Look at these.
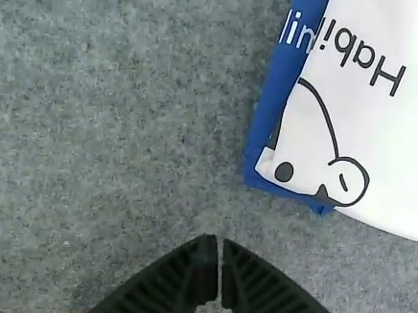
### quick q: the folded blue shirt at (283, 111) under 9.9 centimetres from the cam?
no

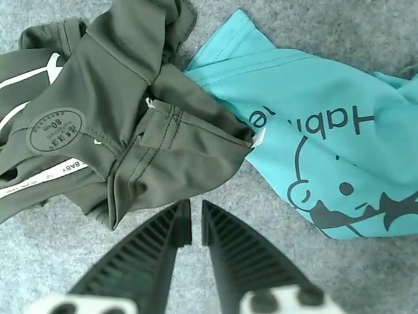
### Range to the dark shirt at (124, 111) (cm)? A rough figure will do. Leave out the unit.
20

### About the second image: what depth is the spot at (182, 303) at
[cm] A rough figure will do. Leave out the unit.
27

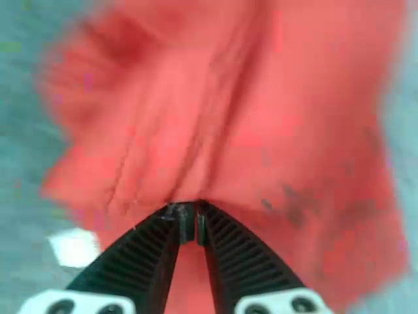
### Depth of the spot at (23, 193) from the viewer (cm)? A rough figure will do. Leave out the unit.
14

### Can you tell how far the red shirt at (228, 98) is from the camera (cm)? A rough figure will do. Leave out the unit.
13

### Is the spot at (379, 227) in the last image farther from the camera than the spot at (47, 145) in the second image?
no

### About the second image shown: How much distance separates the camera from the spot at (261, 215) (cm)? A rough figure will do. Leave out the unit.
25

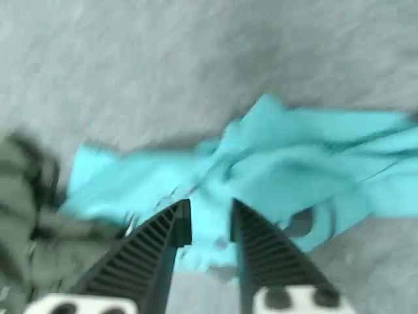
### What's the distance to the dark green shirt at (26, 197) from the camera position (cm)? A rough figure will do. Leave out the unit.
25

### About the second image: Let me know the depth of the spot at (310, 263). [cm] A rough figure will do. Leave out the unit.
25

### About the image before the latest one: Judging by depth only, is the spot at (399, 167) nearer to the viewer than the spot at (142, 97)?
no

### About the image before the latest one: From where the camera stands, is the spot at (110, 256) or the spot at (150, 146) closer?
spot at (110, 256)

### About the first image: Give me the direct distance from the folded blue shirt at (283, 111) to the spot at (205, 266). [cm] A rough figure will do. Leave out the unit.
13

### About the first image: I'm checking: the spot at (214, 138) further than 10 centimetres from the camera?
yes

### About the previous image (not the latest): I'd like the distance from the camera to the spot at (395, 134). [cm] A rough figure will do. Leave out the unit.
15

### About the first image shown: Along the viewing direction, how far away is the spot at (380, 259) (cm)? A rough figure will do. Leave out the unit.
28

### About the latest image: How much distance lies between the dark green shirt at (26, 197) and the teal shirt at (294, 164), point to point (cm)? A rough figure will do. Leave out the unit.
23

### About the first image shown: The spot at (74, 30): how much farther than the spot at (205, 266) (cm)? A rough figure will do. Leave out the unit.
12

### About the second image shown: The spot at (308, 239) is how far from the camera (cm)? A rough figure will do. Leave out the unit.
25

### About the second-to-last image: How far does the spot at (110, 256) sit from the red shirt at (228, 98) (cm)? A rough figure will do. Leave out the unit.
8

